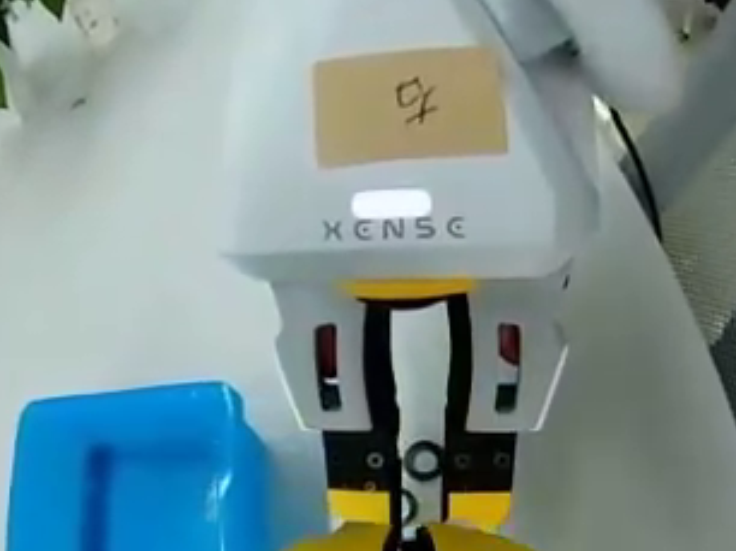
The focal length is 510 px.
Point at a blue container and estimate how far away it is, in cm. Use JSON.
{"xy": [140, 547], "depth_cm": 20.0}
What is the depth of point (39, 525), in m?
0.17
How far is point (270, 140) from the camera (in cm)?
6.6
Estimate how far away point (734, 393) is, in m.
0.26
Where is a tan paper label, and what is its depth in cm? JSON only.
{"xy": [419, 102], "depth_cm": 6.3}
